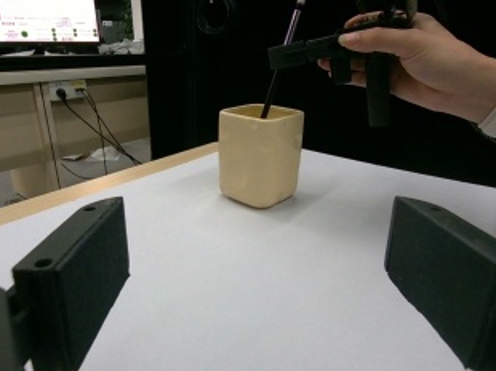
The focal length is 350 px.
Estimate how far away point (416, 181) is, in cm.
51.8
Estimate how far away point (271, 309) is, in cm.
26.5
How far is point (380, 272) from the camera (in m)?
0.310
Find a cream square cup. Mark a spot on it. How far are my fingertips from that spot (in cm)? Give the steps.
Where the fingertips would meet: pixel (259, 214), depth ≈ 11.4 cm
Cream square cup: pixel (260, 141), depth ≈ 38.1 cm
Ahead = object depth - fingertip depth = 38.1 - 11.4 = 26.7 cm
Right of the fingertips ≈ 2.3 cm
Down from the fingertips ≈ -6.3 cm
Straight-line distance = √(ahead² + right² + down²) = √(26.7² + 2.3² + (-6.3)²) = 27.5 cm
